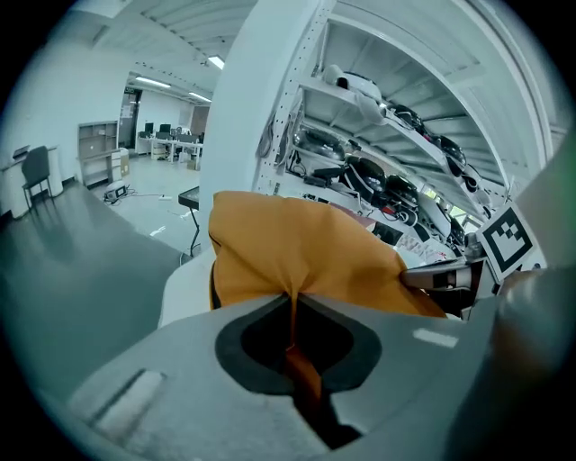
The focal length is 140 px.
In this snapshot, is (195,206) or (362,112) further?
(195,206)

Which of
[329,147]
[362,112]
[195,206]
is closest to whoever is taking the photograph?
[362,112]

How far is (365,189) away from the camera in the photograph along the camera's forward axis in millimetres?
595

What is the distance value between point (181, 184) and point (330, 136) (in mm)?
3050

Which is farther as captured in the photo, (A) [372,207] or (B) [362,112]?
(A) [372,207]

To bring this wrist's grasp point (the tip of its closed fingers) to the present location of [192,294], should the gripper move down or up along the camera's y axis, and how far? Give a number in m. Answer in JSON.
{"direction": "down", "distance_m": 0.165}

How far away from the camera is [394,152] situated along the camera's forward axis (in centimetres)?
79.4

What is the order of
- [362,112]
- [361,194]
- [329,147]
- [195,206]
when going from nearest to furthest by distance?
1. [362,112]
2. [329,147]
3. [361,194]
4. [195,206]

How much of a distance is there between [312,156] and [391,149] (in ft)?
2.350

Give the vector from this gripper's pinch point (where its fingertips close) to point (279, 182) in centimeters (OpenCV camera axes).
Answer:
(-5.6, -25.6, 46.5)

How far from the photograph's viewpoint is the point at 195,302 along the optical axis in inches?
14.12

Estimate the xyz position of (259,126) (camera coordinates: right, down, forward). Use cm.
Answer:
(-11.3, -37.7, 42.5)

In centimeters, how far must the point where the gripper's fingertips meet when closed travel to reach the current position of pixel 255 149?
53.6

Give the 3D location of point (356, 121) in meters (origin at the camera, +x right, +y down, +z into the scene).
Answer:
(0.370, -0.600, 0.595)

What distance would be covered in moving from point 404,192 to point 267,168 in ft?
2.613

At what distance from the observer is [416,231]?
56.9 cm

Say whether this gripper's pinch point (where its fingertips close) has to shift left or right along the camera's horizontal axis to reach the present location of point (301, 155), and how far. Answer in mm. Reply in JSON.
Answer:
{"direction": "right", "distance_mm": 45}

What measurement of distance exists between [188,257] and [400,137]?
1.489 meters

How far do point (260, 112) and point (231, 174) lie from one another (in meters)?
0.254

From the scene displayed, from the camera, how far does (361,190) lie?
611 mm

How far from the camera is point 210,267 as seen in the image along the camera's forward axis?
1.485 feet

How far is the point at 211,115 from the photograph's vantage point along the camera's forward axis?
374 mm

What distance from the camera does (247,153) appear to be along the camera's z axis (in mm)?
451

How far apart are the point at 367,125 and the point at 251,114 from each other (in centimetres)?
61.8

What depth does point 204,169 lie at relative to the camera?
477mm

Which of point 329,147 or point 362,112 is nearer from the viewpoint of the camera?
point 362,112

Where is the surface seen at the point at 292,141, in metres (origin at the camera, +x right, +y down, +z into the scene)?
(0.007, -0.383, 0.540)
